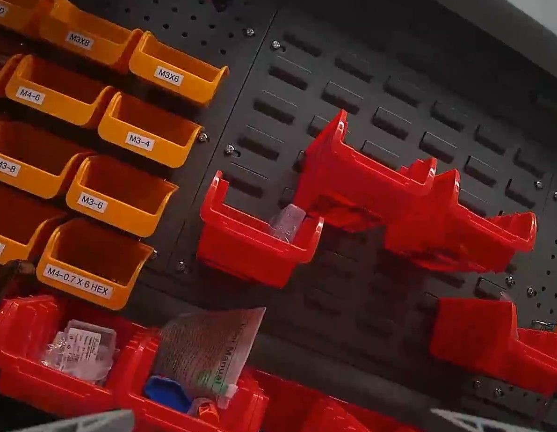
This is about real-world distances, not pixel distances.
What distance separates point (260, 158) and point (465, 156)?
0.286 m

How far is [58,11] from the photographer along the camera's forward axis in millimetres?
473

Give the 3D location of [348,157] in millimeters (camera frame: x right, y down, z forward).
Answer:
(64, -54, 417)

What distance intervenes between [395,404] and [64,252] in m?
0.437

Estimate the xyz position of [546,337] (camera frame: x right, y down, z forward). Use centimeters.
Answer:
(31.0, 13.4, 48.9)

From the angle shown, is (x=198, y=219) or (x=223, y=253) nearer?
(x=223, y=253)

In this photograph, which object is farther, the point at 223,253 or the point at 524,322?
the point at 524,322

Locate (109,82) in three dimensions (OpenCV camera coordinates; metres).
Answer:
(-0.189, -0.153, 0.519)

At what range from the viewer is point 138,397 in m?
0.323

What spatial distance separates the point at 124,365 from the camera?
1.099 ft

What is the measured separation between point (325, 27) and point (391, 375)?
18.11 inches

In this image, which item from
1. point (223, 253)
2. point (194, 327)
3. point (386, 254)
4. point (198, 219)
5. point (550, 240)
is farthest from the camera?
point (550, 240)

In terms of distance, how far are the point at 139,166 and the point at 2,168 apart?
0.147 meters

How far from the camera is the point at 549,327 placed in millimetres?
616

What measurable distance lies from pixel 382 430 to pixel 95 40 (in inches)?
20.74

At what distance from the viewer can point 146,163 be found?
0.527 metres

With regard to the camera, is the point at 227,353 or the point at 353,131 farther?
the point at 353,131

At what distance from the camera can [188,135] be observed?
52.3cm

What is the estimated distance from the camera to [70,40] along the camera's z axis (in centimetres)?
46.5

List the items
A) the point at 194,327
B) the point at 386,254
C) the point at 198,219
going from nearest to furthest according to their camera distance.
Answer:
the point at 194,327 < the point at 198,219 < the point at 386,254

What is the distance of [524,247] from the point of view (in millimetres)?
440

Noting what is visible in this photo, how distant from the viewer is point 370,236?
0.580 meters

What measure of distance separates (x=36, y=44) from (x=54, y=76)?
46 mm
